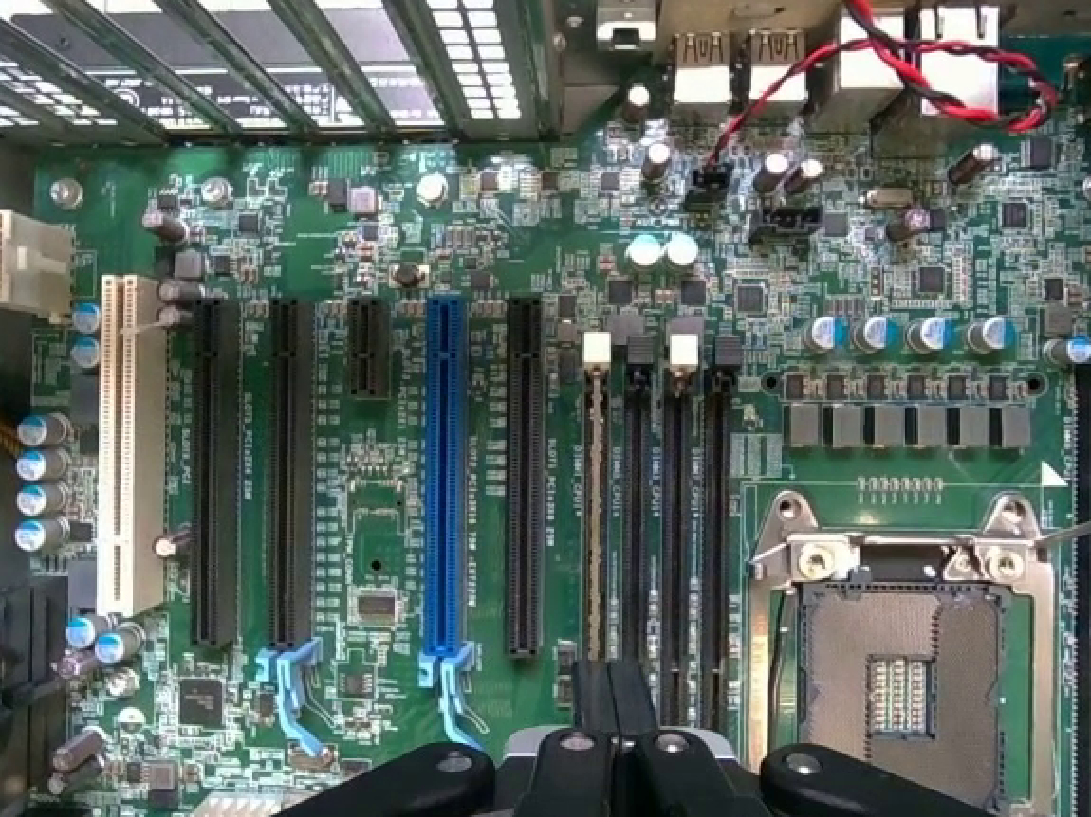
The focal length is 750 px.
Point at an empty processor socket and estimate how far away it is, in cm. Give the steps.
Location: (894, 660)
Opposite edges: (806, 692), (997, 695)
Apparent span = √((997 − 806)² + (695 − 692)²) = 191 px
True span ≈ 4.8 cm
Depth = focal length × true span ÷ apparent span = 750 × 4.8 ÷ 191 = 18.8 cm
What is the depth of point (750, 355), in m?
0.193
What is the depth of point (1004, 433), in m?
0.183
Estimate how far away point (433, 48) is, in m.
0.147
